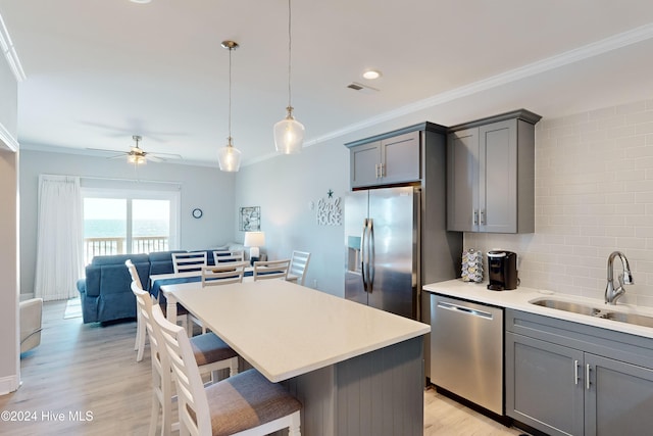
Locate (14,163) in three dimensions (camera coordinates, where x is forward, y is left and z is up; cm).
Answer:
(283, 261, 45)

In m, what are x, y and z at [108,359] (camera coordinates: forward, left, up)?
(3.45, 2.23, -1.45)

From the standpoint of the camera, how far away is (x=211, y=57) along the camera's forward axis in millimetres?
2605

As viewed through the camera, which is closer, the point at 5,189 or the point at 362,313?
the point at 362,313

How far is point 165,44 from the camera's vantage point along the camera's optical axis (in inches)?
94.7

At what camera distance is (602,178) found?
2449 mm

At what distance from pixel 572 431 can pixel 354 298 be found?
1.86 meters

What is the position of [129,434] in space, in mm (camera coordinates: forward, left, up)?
(2287, 1340, -1468)

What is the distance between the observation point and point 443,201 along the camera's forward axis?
3.04 metres

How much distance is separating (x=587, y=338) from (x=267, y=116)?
3.67m

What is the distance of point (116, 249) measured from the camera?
6.81 m

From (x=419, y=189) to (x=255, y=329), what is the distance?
1897 mm

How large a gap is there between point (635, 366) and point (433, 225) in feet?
5.02

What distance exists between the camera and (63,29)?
7.31 feet

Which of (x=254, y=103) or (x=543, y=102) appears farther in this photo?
(x=254, y=103)

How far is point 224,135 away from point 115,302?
2734mm

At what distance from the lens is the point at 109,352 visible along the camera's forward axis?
11.9 feet

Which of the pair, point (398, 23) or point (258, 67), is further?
point (258, 67)

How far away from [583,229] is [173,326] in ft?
9.27

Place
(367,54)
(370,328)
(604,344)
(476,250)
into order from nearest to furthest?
(370,328), (604,344), (367,54), (476,250)

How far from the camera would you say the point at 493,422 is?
2447 millimetres

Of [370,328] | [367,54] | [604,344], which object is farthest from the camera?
[367,54]

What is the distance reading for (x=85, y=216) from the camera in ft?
21.3
